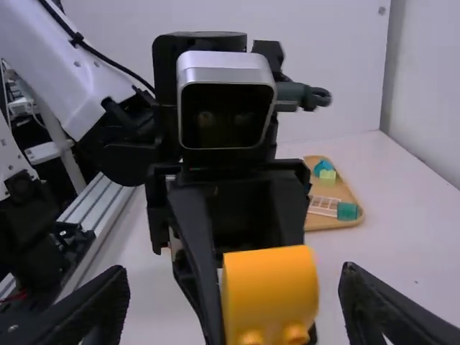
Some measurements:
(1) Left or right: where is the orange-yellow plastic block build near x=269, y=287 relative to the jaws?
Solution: Right!
